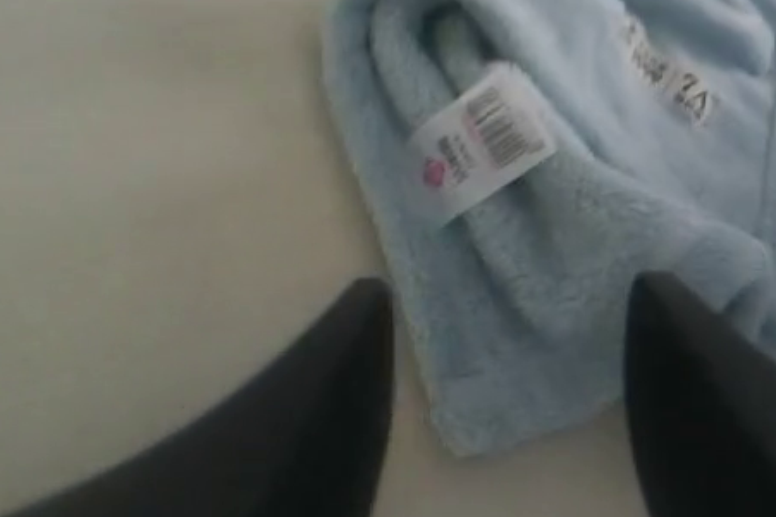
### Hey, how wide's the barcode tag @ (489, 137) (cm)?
4.5 centimetres, roughly.

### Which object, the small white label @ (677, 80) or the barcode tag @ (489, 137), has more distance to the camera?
The small white label is further away.

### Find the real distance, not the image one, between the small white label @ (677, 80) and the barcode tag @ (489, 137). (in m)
Best guess: 0.105 metres.

